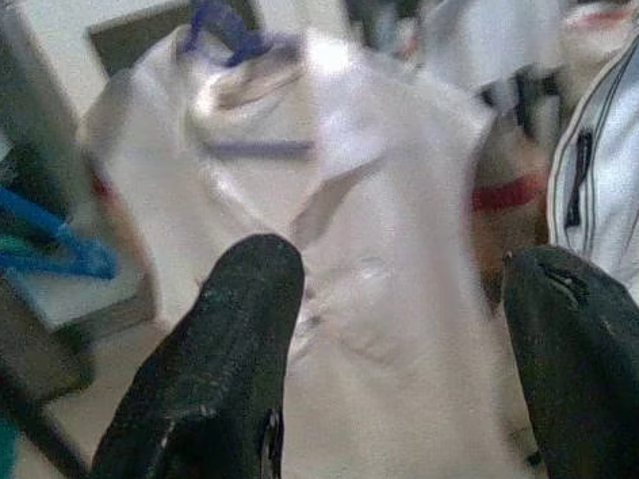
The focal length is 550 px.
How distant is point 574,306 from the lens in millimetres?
73

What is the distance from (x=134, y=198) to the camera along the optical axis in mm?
474

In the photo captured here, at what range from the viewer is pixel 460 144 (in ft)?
1.139

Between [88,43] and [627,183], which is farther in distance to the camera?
[88,43]

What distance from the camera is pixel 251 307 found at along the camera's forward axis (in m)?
0.074

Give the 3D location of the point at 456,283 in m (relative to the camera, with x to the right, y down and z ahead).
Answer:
(0.108, 0.035, 0.423)

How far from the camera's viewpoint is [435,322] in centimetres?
46.4

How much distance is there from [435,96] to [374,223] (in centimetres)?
11.7

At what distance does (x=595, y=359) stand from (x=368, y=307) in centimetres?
42.0

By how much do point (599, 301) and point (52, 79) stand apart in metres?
0.831

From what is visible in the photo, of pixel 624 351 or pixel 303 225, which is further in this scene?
pixel 303 225

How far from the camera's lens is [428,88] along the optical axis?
1.120 ft

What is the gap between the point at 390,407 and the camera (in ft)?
1.827

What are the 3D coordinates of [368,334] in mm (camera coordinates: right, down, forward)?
(46, 90, 508)

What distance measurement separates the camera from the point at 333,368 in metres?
0.553

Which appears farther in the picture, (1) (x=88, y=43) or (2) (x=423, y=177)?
(1) (x=88, y=43)

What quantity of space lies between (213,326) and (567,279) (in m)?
0.051

